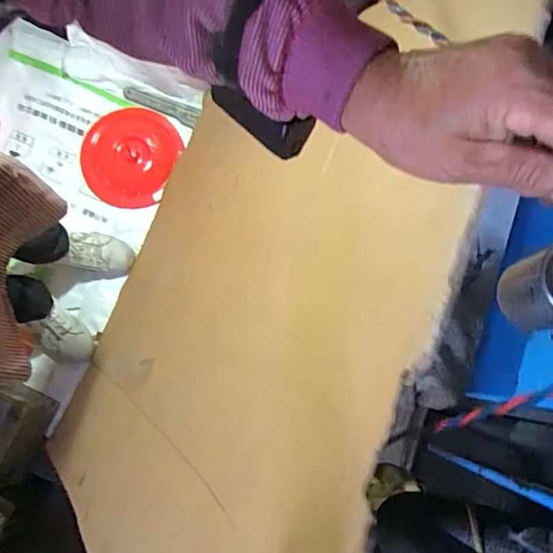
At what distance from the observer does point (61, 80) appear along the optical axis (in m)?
1.260

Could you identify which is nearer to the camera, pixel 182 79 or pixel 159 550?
pixel 159 550

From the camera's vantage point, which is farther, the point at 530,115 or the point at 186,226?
the point at 186,226

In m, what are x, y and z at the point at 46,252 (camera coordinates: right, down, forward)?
(-0.498, -0.051, 1.078)

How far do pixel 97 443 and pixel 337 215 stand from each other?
61.8cm

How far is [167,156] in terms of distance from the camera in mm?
1259

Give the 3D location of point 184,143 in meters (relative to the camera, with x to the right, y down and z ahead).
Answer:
(-0.232, -0.335, 1.254)

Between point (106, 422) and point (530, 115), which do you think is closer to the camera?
point (530, 115)

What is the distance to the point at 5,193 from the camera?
2.182 ft

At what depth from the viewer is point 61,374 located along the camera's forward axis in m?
1.145

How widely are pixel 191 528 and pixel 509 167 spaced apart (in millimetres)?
686

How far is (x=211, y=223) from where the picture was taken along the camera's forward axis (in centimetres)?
102.7

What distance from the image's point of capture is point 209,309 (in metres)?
0.898

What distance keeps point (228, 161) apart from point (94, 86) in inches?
17.13

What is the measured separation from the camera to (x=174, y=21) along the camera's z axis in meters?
0.273

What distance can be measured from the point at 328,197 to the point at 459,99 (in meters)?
0.607

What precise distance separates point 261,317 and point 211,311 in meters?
0.125

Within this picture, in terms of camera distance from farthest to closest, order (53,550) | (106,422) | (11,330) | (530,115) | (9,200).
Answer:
(53,550)
(106,422)
(11,330)
(9,200)
(530,115)

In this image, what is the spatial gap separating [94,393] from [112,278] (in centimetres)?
27.9

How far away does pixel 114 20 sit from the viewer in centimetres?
29.6

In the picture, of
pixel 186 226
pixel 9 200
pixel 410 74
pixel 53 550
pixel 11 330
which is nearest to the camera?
pixel 410 74

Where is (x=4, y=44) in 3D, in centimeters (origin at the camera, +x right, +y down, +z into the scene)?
(-68.5, -58.3, 125.5)

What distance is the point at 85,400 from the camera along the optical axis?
104.1 centimetres
